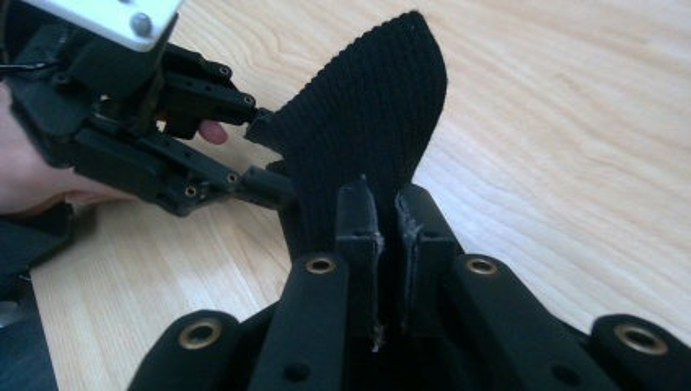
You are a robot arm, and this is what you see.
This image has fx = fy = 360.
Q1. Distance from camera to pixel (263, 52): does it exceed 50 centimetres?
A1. no

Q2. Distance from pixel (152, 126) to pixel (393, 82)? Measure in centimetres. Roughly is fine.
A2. 12 centimetres

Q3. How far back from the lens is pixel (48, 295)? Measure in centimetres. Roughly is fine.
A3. 22 centimetres

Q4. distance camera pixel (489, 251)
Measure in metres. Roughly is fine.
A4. 0.18 metres

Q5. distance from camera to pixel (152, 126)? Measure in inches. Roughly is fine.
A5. 6 inches

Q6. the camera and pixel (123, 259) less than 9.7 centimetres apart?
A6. no

